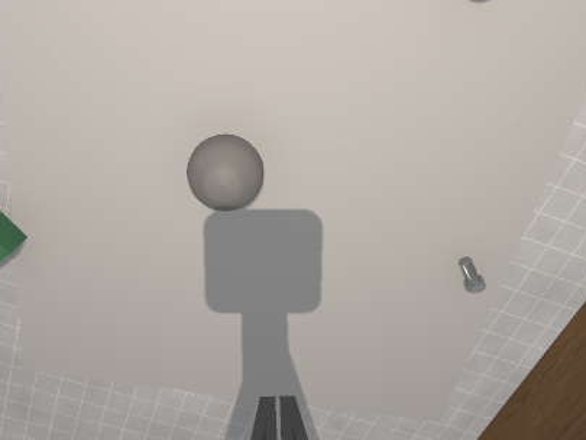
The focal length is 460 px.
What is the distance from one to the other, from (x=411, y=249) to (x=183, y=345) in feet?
0.744

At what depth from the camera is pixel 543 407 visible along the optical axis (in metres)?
1.425

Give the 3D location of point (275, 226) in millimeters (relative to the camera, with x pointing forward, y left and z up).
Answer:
(384, 15, -5)

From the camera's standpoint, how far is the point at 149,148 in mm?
349

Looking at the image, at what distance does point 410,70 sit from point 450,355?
0.892ft

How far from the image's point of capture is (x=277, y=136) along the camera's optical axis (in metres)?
0.350

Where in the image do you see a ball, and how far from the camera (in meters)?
(224, 172), 0.304 meters

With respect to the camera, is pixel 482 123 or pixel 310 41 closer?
pixel 310 41

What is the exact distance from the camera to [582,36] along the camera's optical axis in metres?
0.330

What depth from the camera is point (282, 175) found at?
364 mm

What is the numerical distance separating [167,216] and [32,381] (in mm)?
236

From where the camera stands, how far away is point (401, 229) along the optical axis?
39.0 centimetres

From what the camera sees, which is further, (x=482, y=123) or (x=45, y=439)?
(x=45, y=439)

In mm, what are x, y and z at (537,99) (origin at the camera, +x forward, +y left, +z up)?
(347, -178, 89)

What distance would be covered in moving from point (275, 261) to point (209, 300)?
0.072m

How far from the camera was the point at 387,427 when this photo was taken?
1.622 feet

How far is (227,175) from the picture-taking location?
0.305m

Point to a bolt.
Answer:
[472,277]

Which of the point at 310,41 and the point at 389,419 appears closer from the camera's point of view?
the point at 310,41
